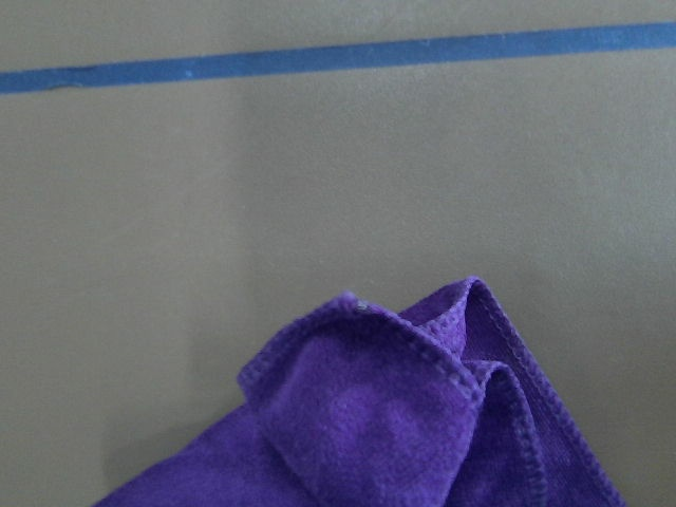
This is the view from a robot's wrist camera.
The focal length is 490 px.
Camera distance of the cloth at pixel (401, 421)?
133 millimeters
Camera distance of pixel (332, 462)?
132 millimeters
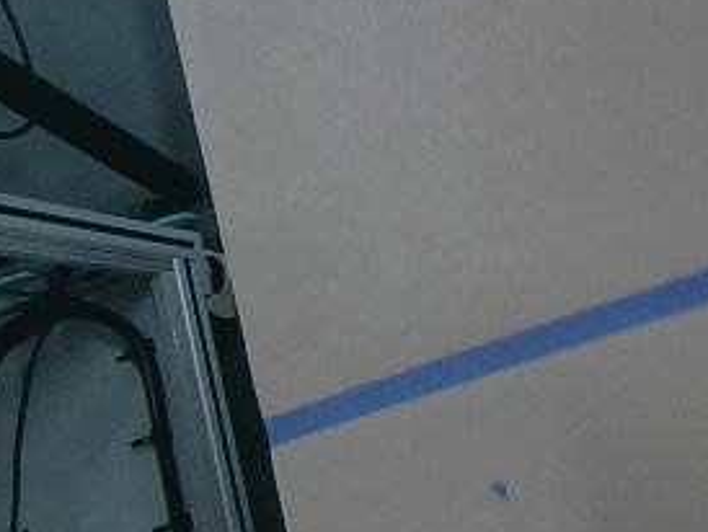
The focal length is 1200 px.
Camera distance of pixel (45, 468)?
1429 millimeters
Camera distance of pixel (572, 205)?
357 millimeters
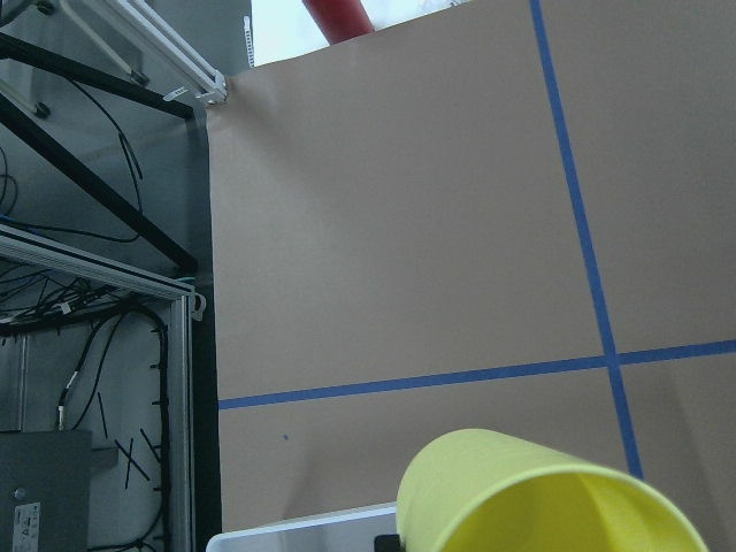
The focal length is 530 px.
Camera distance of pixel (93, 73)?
1392 millimeters
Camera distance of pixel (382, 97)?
593 millimeters
